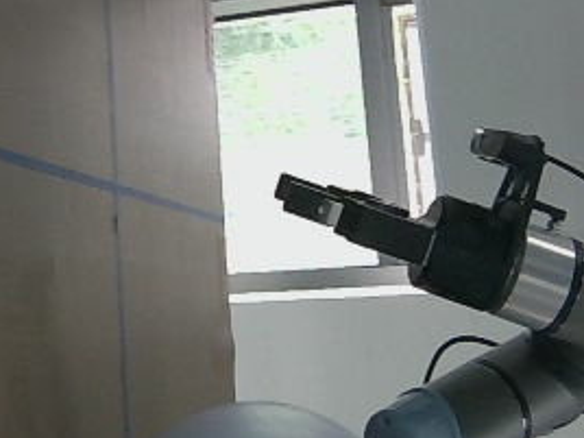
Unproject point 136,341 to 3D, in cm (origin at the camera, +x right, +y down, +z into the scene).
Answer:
(-17.1, 13.4, 110.6)

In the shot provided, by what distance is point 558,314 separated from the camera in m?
0.772

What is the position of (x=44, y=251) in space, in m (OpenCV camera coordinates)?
(-0.225, 0.030, 0.908)

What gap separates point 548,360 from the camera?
825mm

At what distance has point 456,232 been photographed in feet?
2.503

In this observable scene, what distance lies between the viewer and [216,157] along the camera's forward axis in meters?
1.437

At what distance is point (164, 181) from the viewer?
122.5cm

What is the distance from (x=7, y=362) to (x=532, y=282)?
1.388 ft

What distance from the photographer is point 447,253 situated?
764mm

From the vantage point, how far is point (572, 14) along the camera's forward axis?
2500mm

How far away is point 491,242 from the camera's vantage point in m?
0.761

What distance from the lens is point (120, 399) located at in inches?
41.51

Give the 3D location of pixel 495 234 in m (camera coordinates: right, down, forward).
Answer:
(0.149, 0.011, 0.763)
